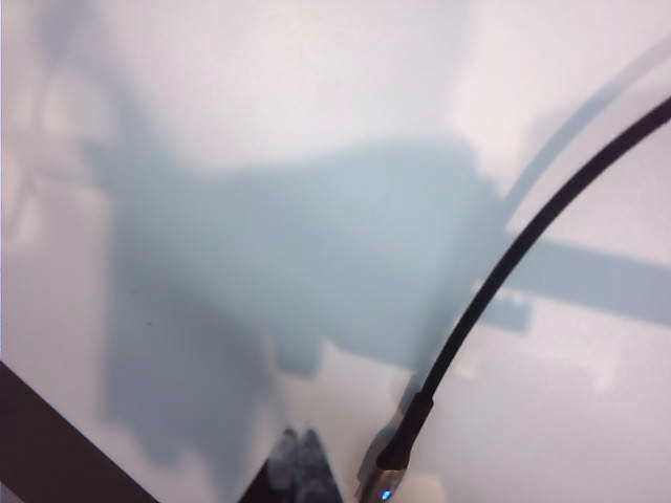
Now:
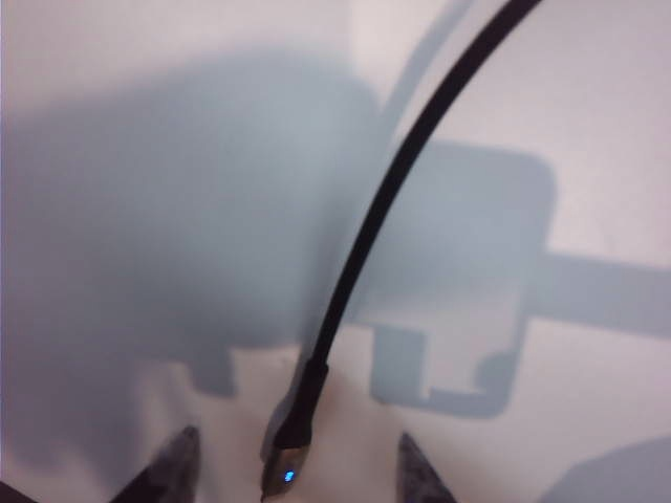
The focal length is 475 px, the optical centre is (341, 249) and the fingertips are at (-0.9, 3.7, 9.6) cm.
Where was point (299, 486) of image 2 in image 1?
[392, 501]
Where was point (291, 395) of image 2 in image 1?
[396, 418]
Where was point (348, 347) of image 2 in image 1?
[451, 389]
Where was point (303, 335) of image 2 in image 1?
[413, 369]
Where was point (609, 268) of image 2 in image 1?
out of view
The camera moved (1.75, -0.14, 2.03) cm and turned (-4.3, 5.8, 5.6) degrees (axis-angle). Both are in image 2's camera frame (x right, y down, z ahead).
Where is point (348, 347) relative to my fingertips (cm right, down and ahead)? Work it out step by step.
Match in image 1: (451, 389)
Lens distortion: small
Corrected for the turn = (451, 389) rotated by (4.3, -5.8, -5.6) degrees = (411, 340)
Shift in x = 411 - 348 = 63 px
Pixels from centre = 411 - 341 = 70 px
Depth = (focal length · move right - pixels from centre · move ahead) / shift = (475 · 1.75 - 70 · 2.03) / 63 = (831.25 - 142.1) / 63 = 689.15 / 63 = 10.9 cm
Right of the camera = (x - centre x) · depth / focal length = (348 - 341) · 10.9 / 475 = 0.2 cm
Down from the camera = (y - centre y) · depth / focal length = (347 - 249) · 10.9 / 475 = 2.2 cm
Offset = (right, down, depth) - fingertips = (0.2, 2.2, 10.9) - (-0.9, 3.7, 9.6) = (1.1, -1.5, 1.3) cm
Between the fingers? no
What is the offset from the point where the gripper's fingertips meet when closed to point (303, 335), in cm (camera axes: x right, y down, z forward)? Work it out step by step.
Match in image 1: (413, 369)
Lens distortion: small
Corrected for the turn = (413, 369) rotated by (4.3, -5.8, -5.6) degrees = (373, 326)
Shift in x = 373 - 303 = 70 px
Pixels from centre = 373 - 341 = 32 px
Depth = (focal length · move right - pixels from centre · move ahead) / shift = (475 · 1.75 - 32 · 2.03) / 70 = (831.25 - 64.96) / 70 = 766.29 / 70 = 10.9 cm
Right of the camera = (x - centre x) · depth / focal length = (303 - 341) · 10.9 / 475 = -0.9 cm
Down from the camera = (y - centre y) · depth / focal length = (335 - 249) · 10.9 / 475 = 2.0 cm
Offset = (right, down, depth) - fingertips = (-0.9, 2.0, 10.9) - (-0.9, 3.7, 9.6) = (0.0, -1.7, 1.3) cm
Between the fingers? no
